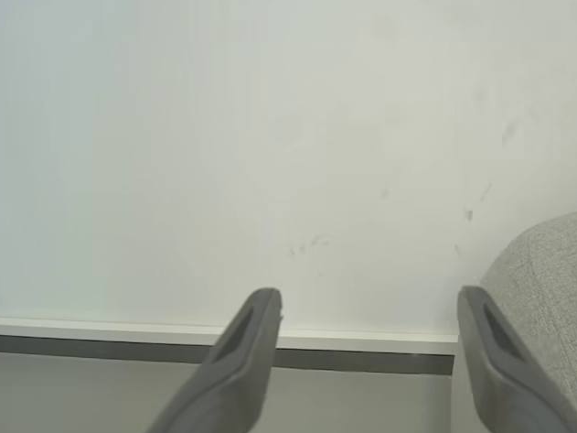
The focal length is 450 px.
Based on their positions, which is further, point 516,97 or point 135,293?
point 135,293

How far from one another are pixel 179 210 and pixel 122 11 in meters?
0.20

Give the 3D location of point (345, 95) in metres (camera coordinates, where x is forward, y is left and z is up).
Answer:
(0.459, -0.057, 0.118)

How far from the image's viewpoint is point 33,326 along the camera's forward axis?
723 millimetres

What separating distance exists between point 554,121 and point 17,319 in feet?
2.56

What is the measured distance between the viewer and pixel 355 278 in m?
0.55

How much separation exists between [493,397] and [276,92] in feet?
1.43

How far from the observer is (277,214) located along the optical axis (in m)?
0.54

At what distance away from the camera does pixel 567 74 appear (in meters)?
0.39

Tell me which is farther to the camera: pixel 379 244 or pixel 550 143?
pixel 379 244

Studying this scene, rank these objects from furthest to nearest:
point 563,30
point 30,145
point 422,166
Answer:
point 30,145 > point 422,166 > point 563,30

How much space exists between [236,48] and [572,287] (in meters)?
0.38

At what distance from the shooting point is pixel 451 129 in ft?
1.45

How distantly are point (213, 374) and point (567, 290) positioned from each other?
0.23m

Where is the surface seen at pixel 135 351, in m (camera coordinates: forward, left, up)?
(0.704, 0.229, -0.206)

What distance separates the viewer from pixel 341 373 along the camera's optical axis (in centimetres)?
61.6

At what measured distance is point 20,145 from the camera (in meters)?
0.59

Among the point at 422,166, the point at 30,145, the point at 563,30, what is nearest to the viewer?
the point at 563,30

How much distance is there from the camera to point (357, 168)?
48.7 centimetres

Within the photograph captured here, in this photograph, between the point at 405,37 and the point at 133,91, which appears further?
the point at 133,91

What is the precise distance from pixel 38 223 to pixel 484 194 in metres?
0.55

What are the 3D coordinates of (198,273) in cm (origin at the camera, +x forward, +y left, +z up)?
(60.7, 11.4, -7.6)

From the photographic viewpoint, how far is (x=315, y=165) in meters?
0.50
